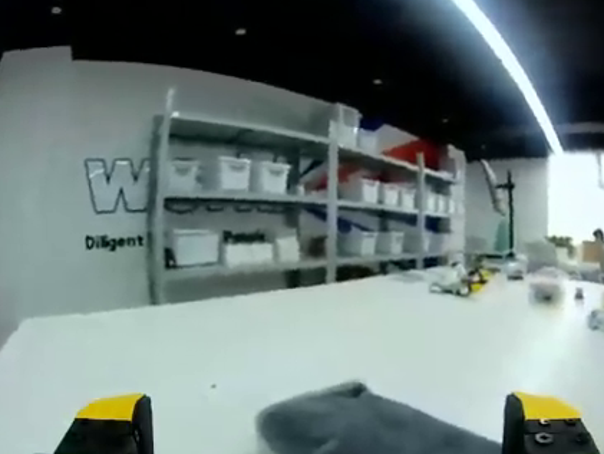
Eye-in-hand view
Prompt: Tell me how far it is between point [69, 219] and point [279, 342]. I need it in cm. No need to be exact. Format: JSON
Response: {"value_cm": 276}

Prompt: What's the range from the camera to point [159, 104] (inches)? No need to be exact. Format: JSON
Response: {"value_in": 109}

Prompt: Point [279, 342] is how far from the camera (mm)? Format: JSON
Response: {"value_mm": 631}

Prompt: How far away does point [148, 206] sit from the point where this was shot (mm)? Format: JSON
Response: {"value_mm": 2761}

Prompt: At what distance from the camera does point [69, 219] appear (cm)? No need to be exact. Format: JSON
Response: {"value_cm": 229}

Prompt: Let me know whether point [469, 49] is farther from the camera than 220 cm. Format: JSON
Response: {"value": true}

